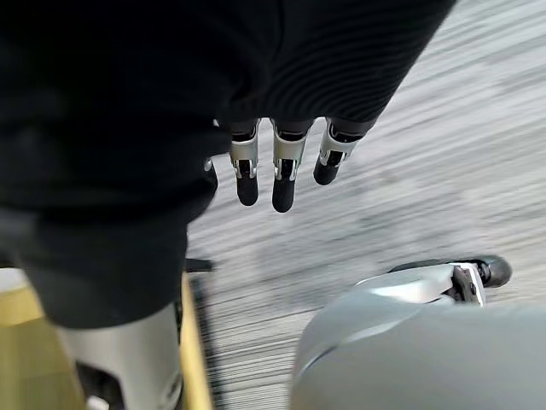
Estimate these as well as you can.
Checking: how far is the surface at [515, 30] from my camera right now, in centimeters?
49.4 centimeters.

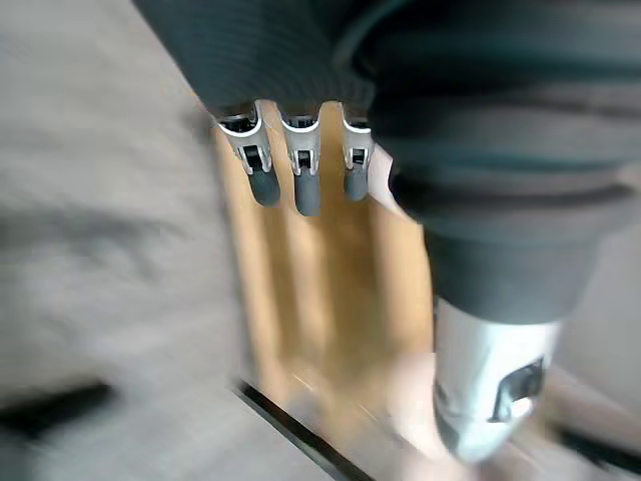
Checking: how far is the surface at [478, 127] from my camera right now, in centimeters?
4.7 centimeters.

